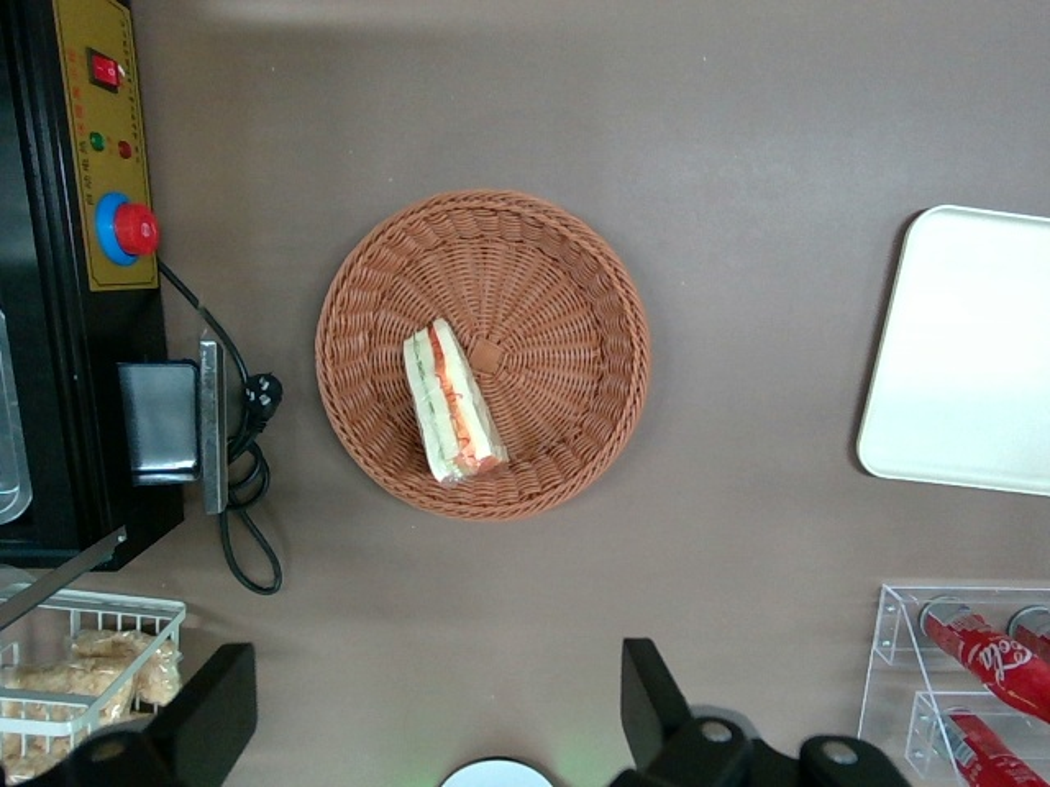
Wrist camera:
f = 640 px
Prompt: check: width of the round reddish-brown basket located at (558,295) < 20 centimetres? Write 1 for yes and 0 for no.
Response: 0

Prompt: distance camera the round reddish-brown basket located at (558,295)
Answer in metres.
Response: 0.58 metres

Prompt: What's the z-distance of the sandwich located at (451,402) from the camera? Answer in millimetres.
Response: 525 millimetres

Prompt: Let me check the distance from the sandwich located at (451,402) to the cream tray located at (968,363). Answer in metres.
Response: 0.50 metres

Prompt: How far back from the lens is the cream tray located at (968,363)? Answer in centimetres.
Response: 62 centimetres

